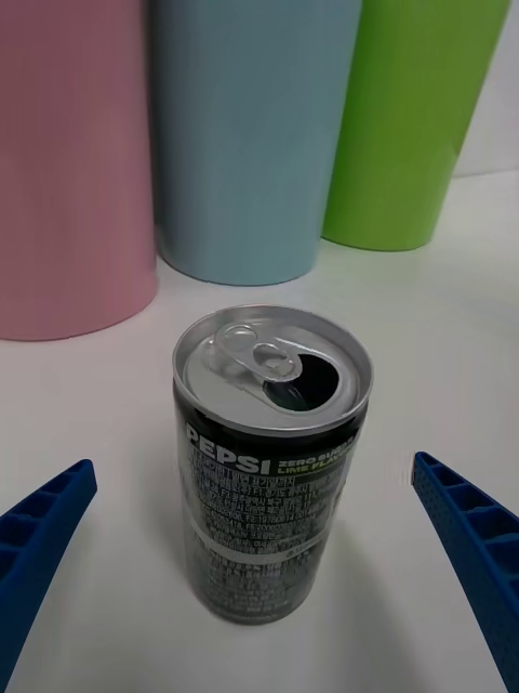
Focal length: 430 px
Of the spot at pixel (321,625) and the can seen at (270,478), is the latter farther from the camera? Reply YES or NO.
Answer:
NO.
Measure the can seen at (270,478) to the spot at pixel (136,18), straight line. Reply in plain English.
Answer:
~26cm
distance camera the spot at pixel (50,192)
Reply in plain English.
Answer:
Depth: 23cm.
